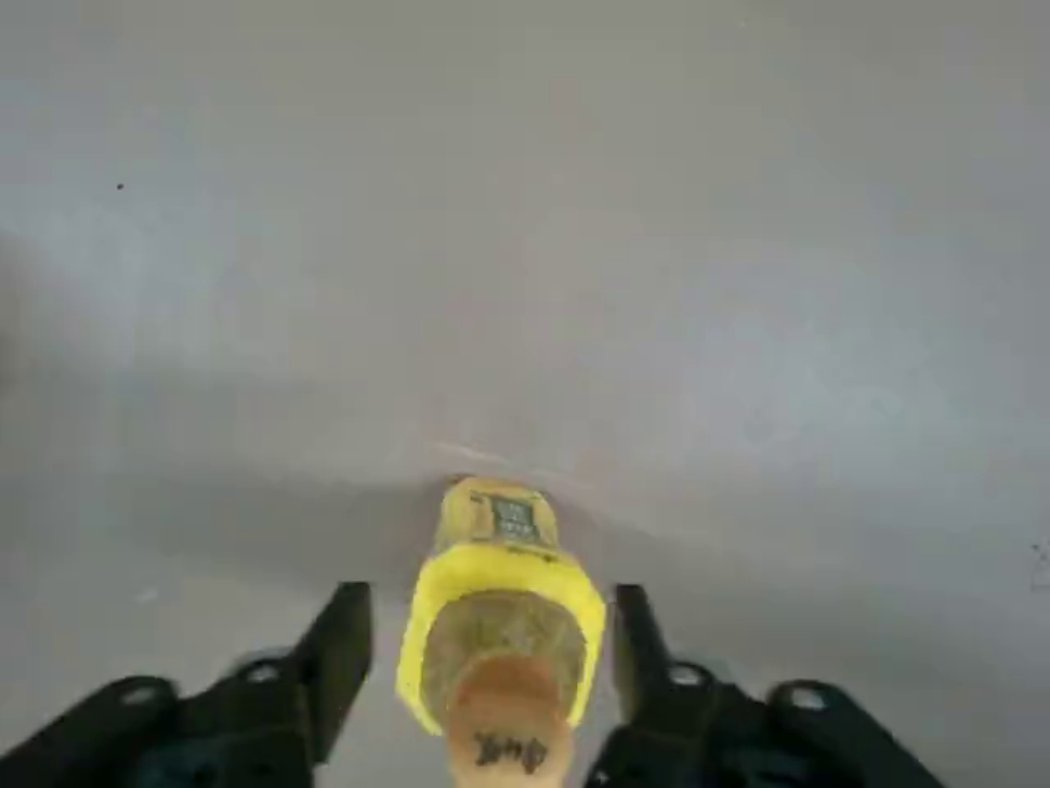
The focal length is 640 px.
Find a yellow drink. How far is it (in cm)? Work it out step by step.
Location: (499, 598)
Edges: (407, 617), (599, 660)
Apparent size = sqrt((599 - 407)**2 + (660 - 617)**2) = 197 px
True size ~ 5.5 cm
Depth = focal length * true size / apparent size = 640 * 5.5 / 197 = 17.9 cm
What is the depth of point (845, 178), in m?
0.365
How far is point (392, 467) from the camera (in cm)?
35.5
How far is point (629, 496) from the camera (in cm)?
36.4
